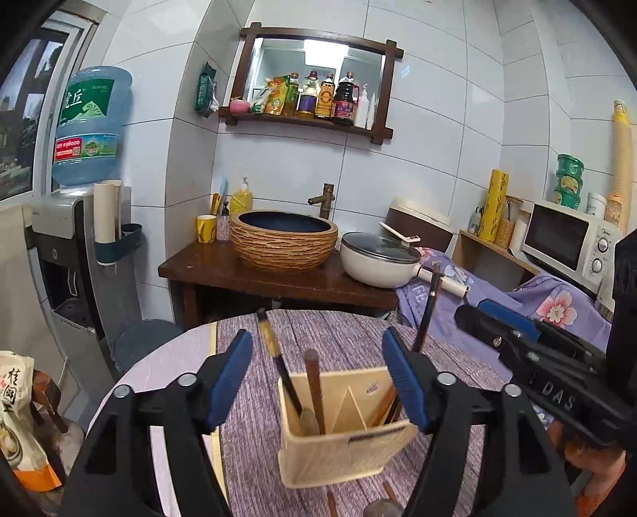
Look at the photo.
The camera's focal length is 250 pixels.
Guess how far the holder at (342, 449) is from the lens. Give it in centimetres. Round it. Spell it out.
Sixteen centimetres.
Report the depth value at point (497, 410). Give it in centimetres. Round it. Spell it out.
Five centimetres.
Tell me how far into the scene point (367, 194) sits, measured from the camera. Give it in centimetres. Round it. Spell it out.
One hundred eight centimetres.
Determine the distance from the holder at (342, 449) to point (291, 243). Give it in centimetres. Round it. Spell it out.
Sixty centimetres.
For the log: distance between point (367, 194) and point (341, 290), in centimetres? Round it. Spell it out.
Fifty-six centimetres.
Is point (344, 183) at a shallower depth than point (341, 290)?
No.
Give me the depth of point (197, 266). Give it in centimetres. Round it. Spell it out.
Seventy-three centimetres.
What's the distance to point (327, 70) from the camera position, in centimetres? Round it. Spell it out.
Eighty-five centimetres.
